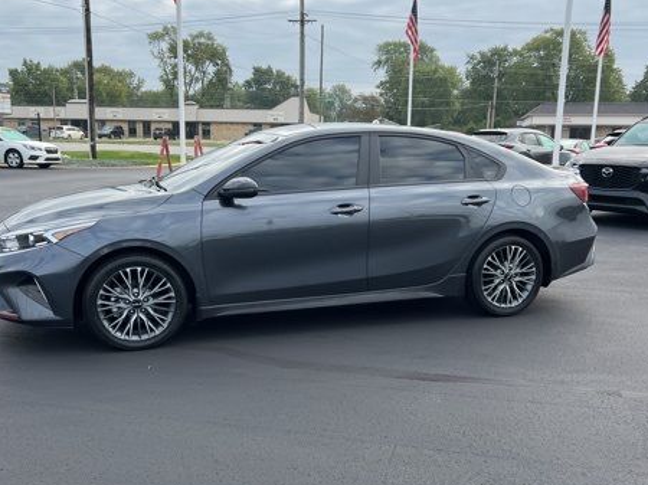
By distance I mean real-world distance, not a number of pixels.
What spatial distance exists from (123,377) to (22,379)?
2.19 feet

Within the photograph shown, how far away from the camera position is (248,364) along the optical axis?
497cm

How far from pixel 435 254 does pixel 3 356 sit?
3.47m

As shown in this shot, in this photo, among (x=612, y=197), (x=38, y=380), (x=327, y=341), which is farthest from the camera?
(x=612, y=197)

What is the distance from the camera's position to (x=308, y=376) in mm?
4763

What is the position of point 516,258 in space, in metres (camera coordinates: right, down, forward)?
(1.70, 0.14, 6.28)

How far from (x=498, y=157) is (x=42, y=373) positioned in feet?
13.6

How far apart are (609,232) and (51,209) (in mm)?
8865

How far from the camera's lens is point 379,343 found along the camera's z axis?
550cm

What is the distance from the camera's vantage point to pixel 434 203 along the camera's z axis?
5.92 metres

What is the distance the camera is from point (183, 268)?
5277mm

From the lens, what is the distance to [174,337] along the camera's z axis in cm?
556

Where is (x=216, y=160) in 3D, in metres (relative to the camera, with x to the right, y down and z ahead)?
(-0.90, -0.68, 5.93)

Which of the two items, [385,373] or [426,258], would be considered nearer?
[385,373]

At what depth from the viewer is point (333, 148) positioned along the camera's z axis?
19.0ft

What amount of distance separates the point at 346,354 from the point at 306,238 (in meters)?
0.96

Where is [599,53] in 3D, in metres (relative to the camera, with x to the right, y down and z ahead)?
(10.29, -7.02, 26.94)

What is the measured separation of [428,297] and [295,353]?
4.68 ft

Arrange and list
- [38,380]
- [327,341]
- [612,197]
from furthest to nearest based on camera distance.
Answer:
[612,197], [327,341], [38,380]

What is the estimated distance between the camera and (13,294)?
16.5 ft

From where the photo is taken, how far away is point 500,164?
6.32m

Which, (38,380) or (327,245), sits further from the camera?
(327,245)

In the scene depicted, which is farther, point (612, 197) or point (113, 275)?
point (612, 197)
